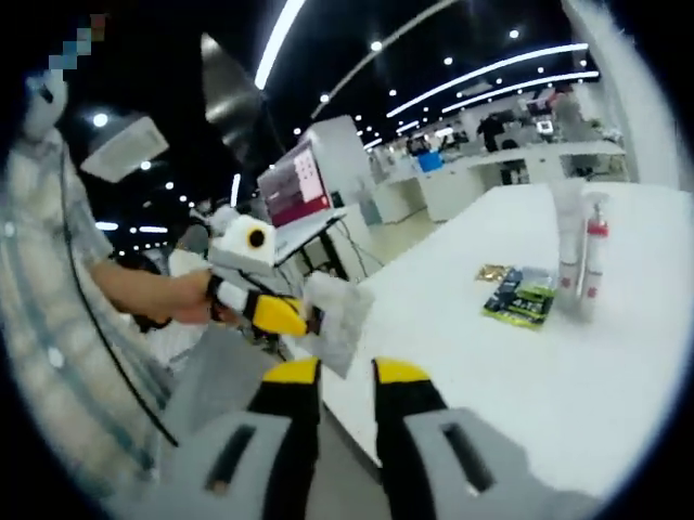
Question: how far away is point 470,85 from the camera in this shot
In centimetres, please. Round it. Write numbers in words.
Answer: Three hundred seventy-two centimetres

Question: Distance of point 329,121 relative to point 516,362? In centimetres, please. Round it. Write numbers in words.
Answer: Five hundred twenty-eight centimetres

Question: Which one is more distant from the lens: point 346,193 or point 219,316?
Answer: Point 346,193

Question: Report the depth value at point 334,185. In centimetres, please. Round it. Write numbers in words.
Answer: Four hundred seventy-three centimetres

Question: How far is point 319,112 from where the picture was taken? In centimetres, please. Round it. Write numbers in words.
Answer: Four hundred three centimetres

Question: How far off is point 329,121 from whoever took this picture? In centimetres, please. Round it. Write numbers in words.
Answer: Four hundred thirty-eight centimetres

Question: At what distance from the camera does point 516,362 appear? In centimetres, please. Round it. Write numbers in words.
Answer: Twenty centimetres

